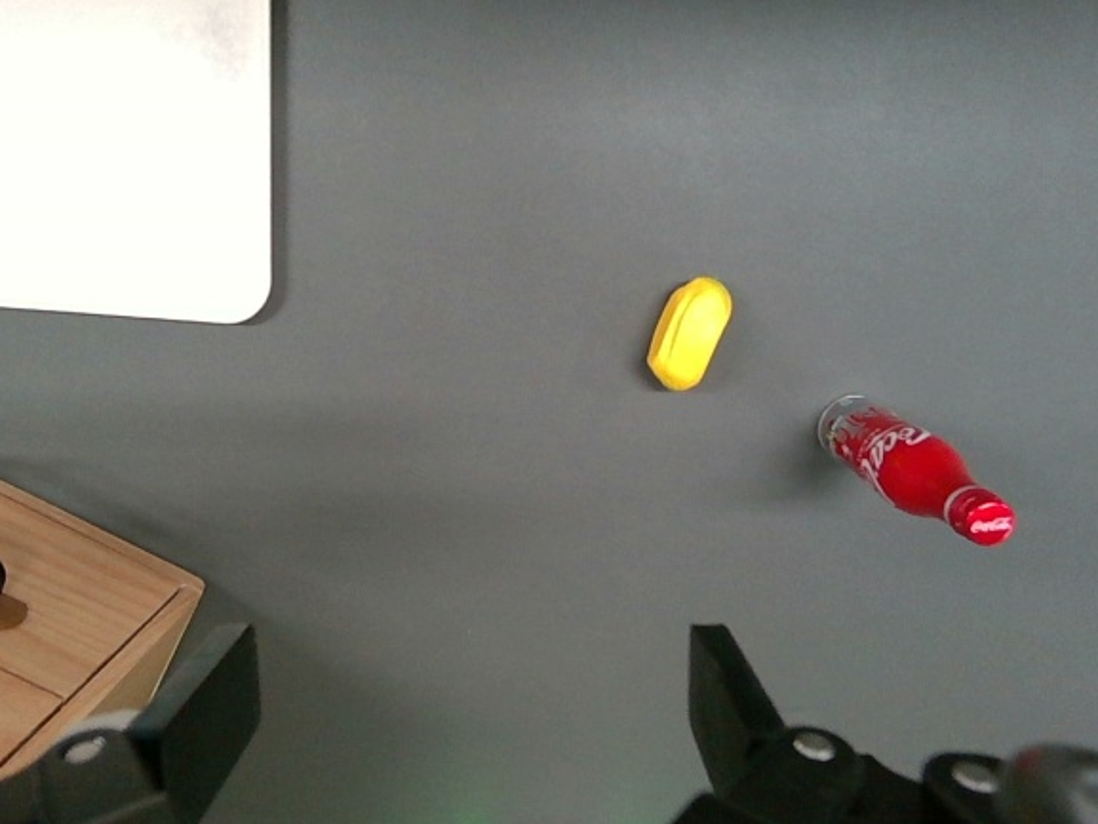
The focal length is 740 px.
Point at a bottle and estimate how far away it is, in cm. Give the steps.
Position in the image: (906, 463)
Endpoints: (896, 504), (938, 439)
Span in the image = sqrt((938 - 896)^2 + (504 - 439)^2) = 77 px
Actual span ≈ 4.8 cm
Depth = focal length * actual span / span in the image = 740 * 4.8 / 77 = 46.1 cm
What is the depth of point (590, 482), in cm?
57.6
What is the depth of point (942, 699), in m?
0.62
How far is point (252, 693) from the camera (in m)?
0.14
